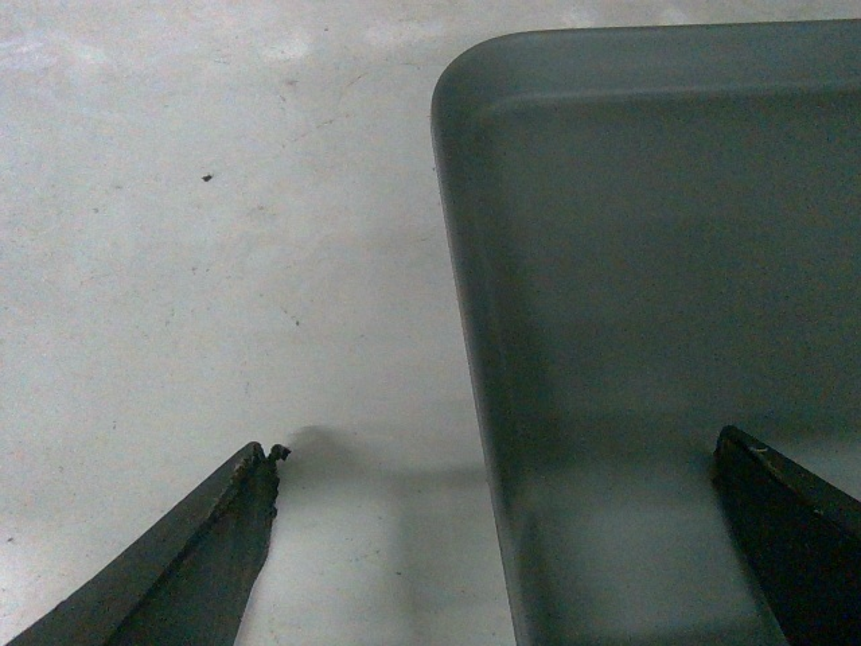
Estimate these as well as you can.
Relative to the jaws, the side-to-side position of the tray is 1.9 inches right.
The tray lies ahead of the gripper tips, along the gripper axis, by 2.8 inches.
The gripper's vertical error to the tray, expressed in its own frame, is 1.2 inches up.
